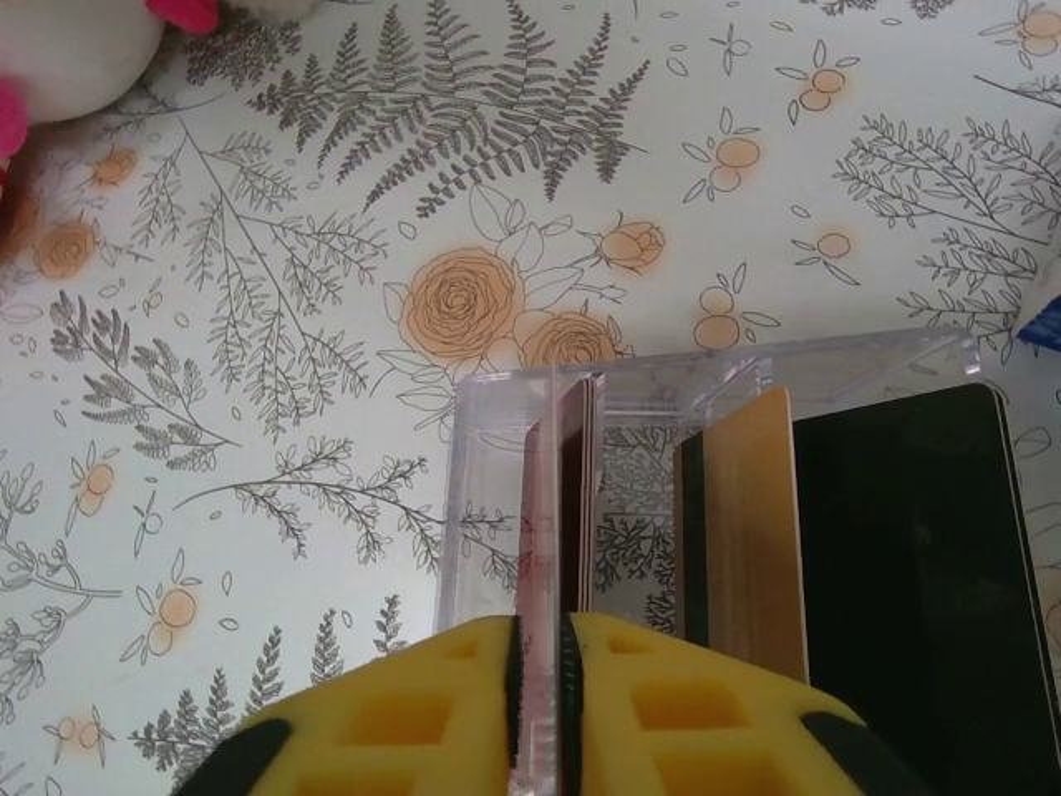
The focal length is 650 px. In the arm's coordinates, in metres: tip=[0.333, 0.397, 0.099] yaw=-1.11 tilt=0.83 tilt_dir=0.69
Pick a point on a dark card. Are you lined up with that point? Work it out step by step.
Dark card: pixel (925, 639)
Where the gripper would land if lowered vertically: (615, 641)
Offset right in the image ≈ 0.056 m
Offset up in the image ≈ -0.001 m
Image right, in the arm's axes = (cos(yaw), sin(yaw)) = (cos(-1.11), sin(-1.11)) = (0.445, -0.896)
Image up, in the arm's axes = (-sin(yaw), cos(yaw)) = (0.896, 0.445)
Move = offset right × image right + offset up × image up = 0.056 × (0.445, -0.896) + (-0.001) × (0.896, 0.445) = (0.024, -0.051) m
New position = tip + move = (0.333, 0.397) + (0.024, -0.051) = (0.357, 0.346) m
Length of the move = √(0.024² + (-0.051)²) = 0.056 m
Lined up (within 0.02 m)? 0.056 ≥ 0.02, so no
